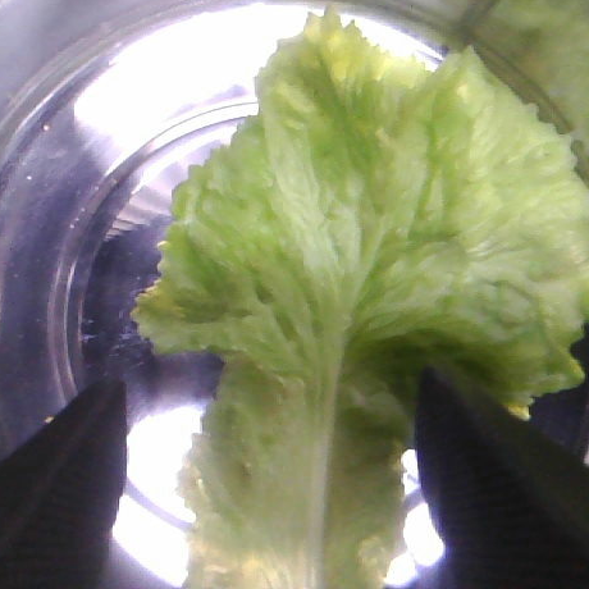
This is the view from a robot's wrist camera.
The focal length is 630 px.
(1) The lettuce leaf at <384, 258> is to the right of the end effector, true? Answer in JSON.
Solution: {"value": true}
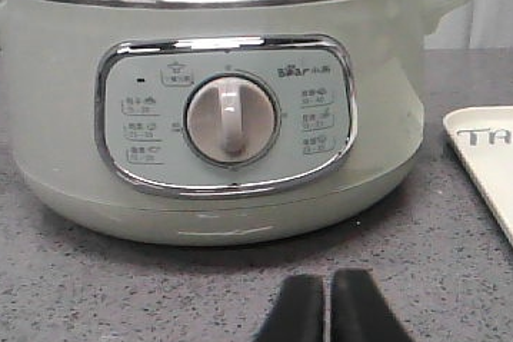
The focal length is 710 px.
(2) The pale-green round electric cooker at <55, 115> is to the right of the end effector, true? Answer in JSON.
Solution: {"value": false}
